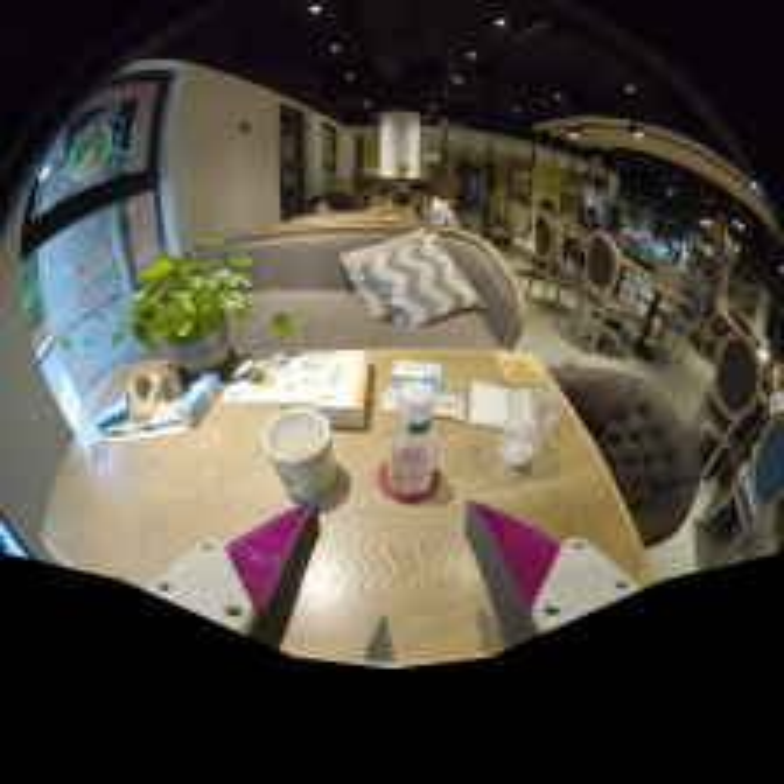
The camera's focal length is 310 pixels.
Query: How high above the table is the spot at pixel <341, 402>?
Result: about 5.2 cm
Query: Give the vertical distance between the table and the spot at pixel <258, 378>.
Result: about 0.0 cm
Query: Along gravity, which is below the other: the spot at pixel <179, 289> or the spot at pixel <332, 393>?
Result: the spot at pixel <332, 393>
